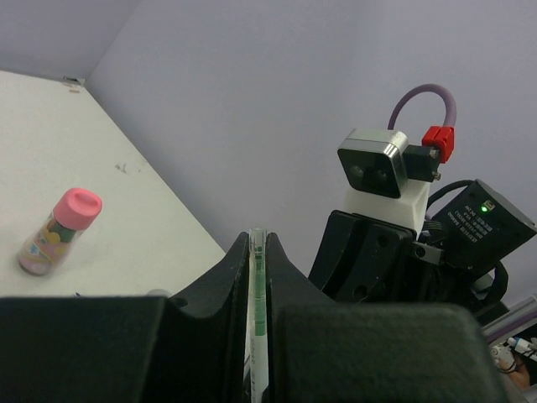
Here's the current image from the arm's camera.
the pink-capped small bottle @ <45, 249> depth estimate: 15.1 in
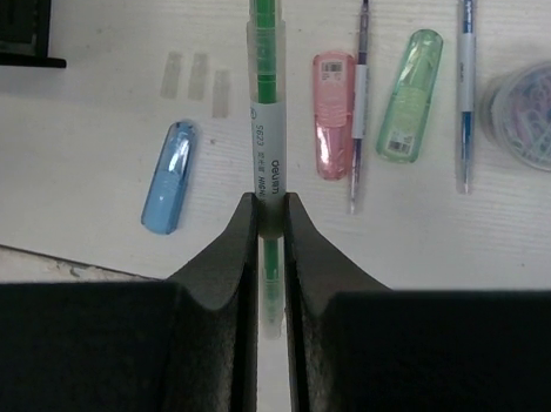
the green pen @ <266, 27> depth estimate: 4.6 in
